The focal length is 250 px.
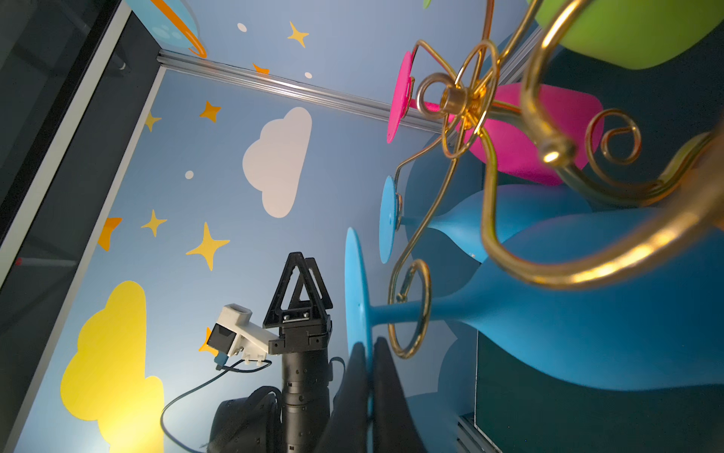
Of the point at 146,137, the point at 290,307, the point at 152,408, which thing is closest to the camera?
the point at 290,307

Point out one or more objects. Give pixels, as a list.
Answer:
- gold curl (405,356)

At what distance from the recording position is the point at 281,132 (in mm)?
721

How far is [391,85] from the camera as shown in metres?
0.676

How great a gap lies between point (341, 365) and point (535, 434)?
0.389 metres

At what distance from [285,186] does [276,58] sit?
30.6cm

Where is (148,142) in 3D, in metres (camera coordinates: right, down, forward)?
(-0.565, -0.161, 0.664)

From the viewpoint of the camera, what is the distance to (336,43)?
1.913ft

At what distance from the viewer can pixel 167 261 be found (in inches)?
24.15

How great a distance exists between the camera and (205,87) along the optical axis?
2.348 feet

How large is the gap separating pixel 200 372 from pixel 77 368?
245mm

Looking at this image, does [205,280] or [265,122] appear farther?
[265,122]

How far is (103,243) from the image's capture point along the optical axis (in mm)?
603

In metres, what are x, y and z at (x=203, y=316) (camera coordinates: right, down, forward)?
(-0.379, 0.240, 0.600)

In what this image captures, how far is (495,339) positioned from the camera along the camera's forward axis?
110 mm

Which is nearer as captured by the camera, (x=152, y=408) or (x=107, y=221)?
(x=152, y=408)

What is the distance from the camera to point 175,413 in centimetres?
55.4

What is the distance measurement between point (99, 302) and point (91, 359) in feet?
0.360
